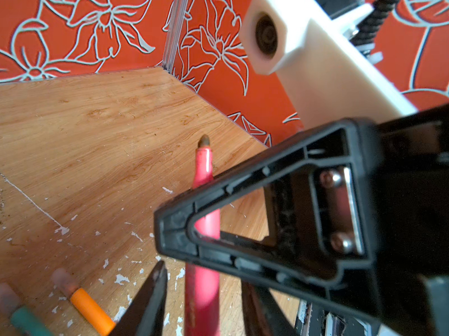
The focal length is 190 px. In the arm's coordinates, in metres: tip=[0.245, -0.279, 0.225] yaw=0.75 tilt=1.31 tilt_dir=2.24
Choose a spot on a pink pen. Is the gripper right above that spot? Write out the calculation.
Pink pen: pixel (201, 290)
Spot straight below the gripper: (200, 270)
Error right in the picture ≈ -0.002 m
Error up in the picture ≈ -0.011 m
Picture right, in the arm's axes = (cos(yaw), sin(yaw)) = (cos(0.75), sin(0.75)) = (0.732, 0.682)
Picture up, in the arm's axes = (-sin(yaw), cos(yaw)) = (-0.682, 0.732)
Move = error right * picture right + error up * picture up = -0.002 * (0.732, 0.682) + (-0.011) * (-0.682, 0.732) = (0.006, -0.009) m
New position = tip + move = (0.245, -0.279) + (0.006, -0.009) = (0.251, -0.288) m
Distance to move = sqrt(0.006^2 + (-0.009)^2) = 0.011 m
Lined up (within 0.02 m)? 0.011 < 0.02, so yes
